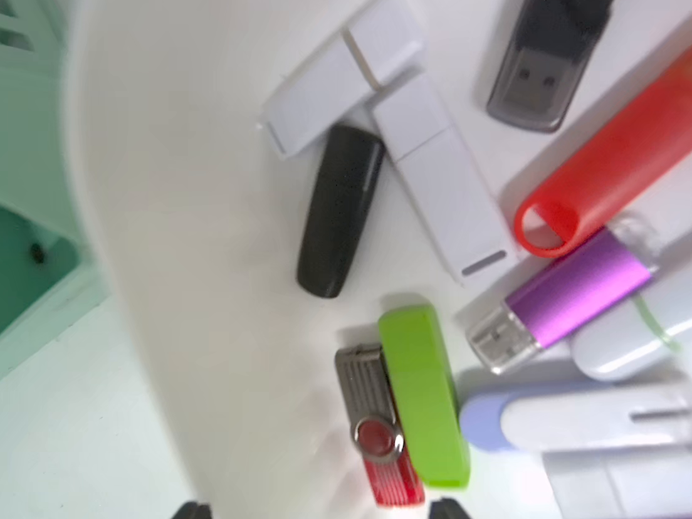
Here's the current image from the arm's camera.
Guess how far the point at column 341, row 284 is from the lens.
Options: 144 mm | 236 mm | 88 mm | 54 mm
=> 144 mm
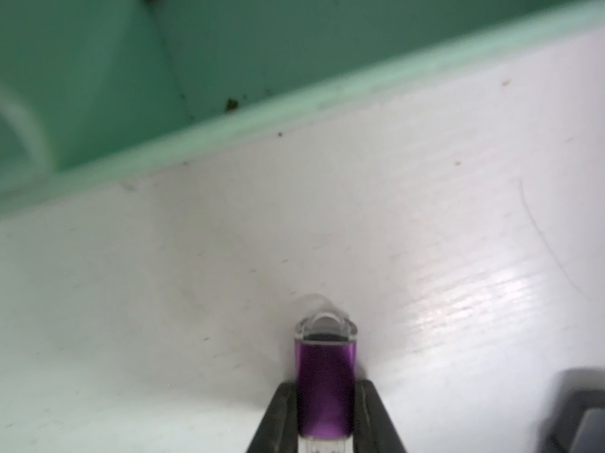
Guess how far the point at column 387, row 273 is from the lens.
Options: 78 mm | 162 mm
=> 78 mm
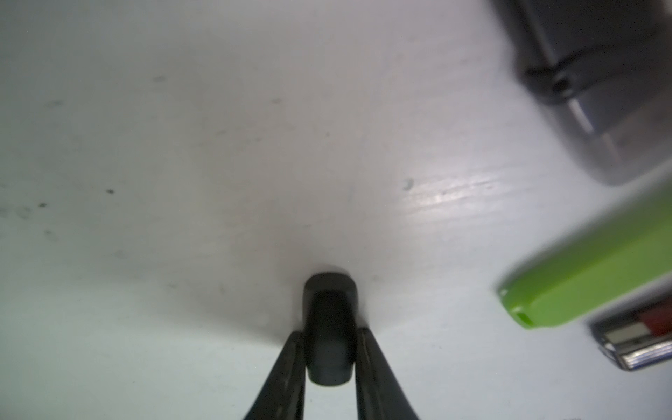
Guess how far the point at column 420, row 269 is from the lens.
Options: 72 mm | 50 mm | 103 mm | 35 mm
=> 72 mm
